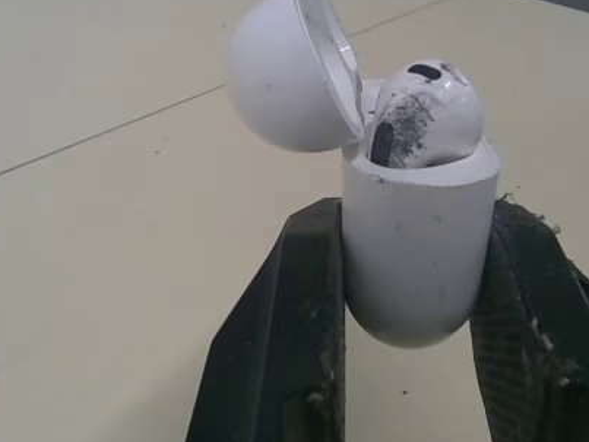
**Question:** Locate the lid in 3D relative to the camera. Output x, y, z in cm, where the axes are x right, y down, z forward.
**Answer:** (-0.8, -1.0, 6.7)

